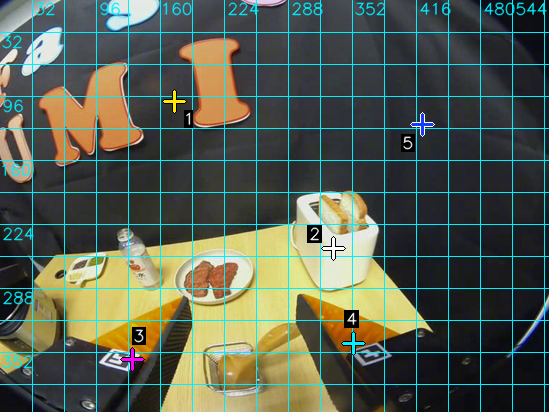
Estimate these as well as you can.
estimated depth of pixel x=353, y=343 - 85 millimeters
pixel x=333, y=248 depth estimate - 396 millimeters
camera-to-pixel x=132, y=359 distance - 57 millimeters
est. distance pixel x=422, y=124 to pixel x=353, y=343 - 710 millimeters
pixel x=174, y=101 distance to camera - 530 millimeters
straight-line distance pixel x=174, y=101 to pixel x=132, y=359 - 657 millimeters
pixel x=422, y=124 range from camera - 545 millimeters
